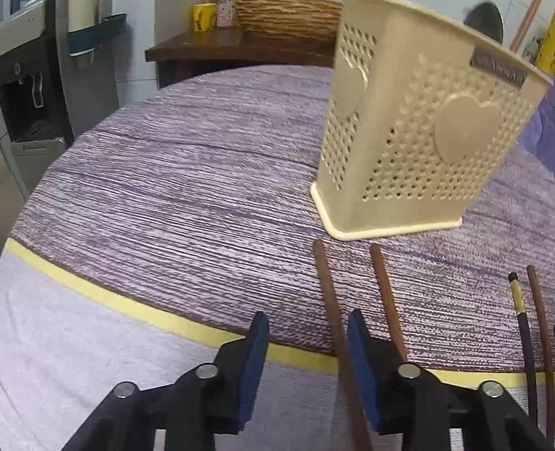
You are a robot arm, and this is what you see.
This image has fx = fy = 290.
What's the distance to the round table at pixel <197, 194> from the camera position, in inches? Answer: 8.5 in.
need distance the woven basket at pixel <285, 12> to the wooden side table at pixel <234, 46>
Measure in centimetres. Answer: 15.3 cm.
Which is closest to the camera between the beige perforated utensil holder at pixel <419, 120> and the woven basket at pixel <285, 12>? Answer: The beige perforated utensil holder.
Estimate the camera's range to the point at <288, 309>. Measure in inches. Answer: 6.2 in.
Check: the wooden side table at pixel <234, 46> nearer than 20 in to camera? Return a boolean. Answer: False
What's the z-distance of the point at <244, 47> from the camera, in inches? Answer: 23.8 in.
